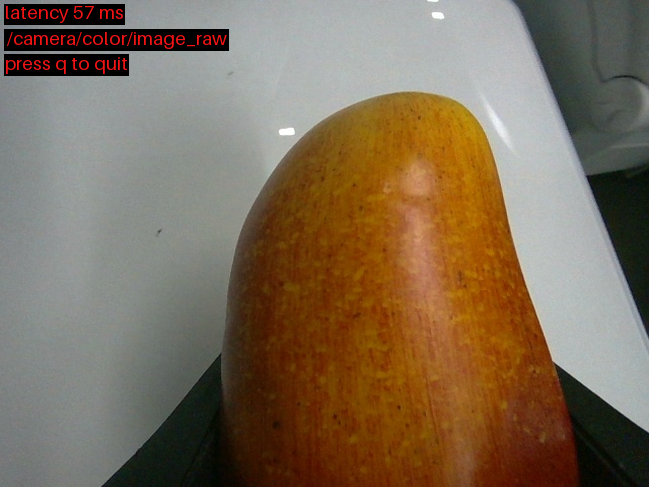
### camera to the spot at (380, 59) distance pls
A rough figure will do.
0.18 m

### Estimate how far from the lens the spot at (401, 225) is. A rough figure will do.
0.06 m

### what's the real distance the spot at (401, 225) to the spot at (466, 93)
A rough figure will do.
0.16 m

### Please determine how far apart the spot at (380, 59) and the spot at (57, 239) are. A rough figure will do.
0.15 m

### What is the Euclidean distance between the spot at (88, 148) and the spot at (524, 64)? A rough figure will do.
0.21 m

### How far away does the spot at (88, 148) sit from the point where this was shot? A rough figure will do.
0.14 m

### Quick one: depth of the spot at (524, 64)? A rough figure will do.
0.21 m

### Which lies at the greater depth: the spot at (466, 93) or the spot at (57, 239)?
the spot at (466, 93)

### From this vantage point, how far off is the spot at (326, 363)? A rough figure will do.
0.06 m

